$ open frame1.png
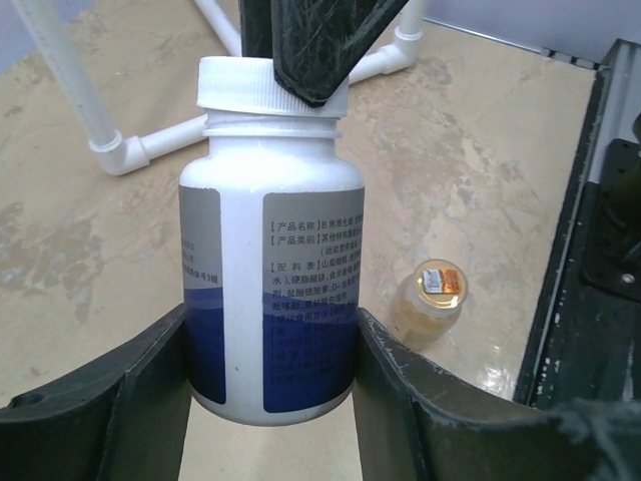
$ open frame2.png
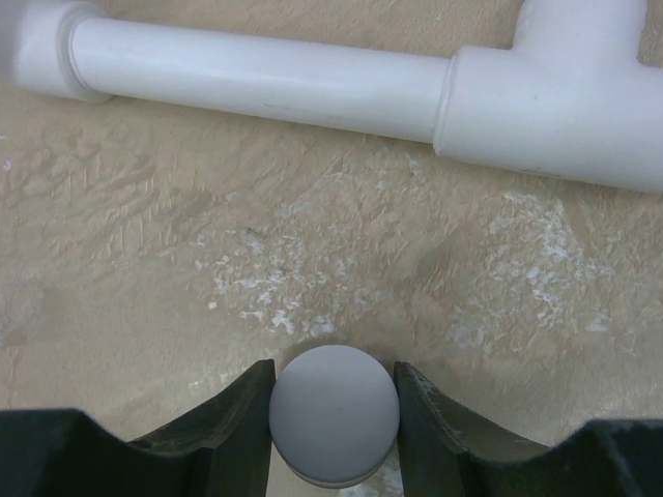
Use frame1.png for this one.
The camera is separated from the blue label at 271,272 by 10.3cm.
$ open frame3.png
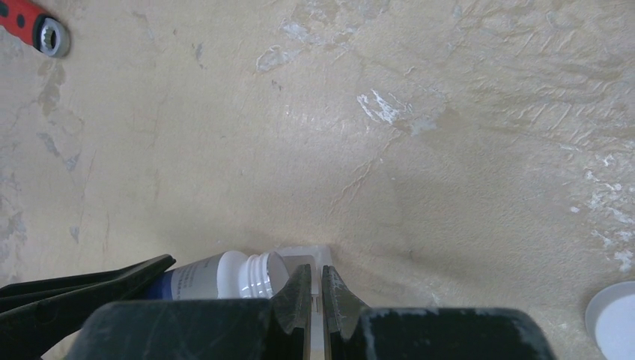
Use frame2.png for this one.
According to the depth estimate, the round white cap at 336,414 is 12.9cm from the camera.
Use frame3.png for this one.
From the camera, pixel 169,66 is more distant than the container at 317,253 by 4.6cm.
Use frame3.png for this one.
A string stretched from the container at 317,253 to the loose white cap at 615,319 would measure 14.1cm.
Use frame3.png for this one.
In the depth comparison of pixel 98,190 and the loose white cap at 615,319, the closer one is the loose white cap at 615,319.
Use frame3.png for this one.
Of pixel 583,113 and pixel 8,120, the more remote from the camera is pixel 8,120.
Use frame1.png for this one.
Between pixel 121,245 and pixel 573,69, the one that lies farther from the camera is pixel 573,69.
